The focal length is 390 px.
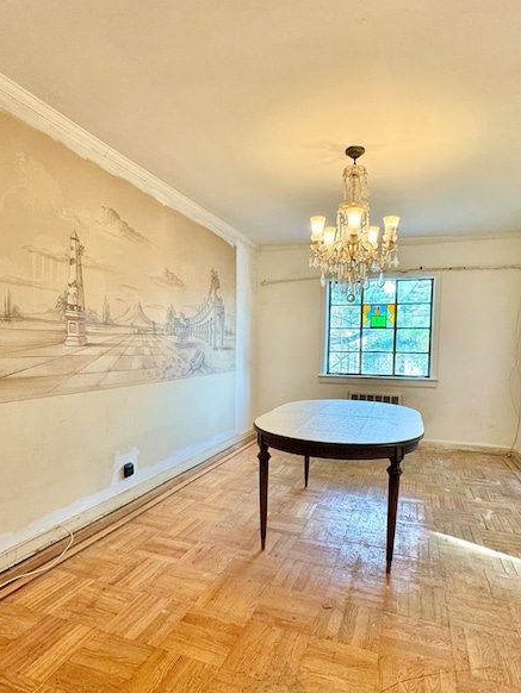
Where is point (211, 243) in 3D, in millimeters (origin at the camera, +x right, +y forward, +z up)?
(-488, 4139, 1032)

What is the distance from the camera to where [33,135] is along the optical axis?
2.29 meters

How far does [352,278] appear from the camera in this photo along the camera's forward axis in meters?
2.84

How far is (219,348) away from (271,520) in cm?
213

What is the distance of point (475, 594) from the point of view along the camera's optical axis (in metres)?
1.81

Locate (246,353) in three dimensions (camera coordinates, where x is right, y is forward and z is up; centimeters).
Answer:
(-17, 507, -11)

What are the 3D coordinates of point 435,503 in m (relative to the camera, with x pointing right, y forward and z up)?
(1.36, 2.92, -1.22)

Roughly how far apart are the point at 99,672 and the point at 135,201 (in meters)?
2.82

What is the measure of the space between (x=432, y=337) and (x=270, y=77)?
11.7ft

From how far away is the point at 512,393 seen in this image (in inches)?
172

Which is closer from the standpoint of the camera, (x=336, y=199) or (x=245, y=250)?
(x=336, y=199)

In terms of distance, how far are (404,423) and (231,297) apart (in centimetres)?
271

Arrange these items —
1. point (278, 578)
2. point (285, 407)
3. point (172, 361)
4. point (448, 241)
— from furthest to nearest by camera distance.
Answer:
1. point (448, 241)
2. point (172, 361)
3. point (285, 407)
4. point (278, 578)

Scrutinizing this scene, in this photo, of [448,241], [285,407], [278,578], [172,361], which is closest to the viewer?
[278,578]

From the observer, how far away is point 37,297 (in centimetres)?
229

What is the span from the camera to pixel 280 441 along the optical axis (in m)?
2.11

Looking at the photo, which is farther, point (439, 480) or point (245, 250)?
point (245, 250)

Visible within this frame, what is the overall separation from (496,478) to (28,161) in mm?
4285

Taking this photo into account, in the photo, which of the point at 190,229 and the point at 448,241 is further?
the point at 448,241

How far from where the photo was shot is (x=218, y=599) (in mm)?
1786

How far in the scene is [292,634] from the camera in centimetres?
156

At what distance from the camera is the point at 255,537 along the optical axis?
238 centimetres

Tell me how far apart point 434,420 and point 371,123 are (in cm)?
351
